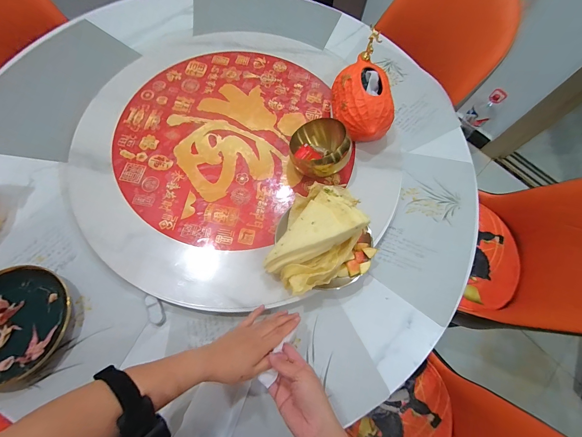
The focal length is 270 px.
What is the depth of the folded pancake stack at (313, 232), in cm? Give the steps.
Edges: (314, 183), (314, 288)
Physical span ≈ 20.0 cm
Span in the image = 288 − 183 = 105 px
Depth = focal length × physical span ÷ span in the image = 270 × 20.0 ÷ 105 = 51.4 cm
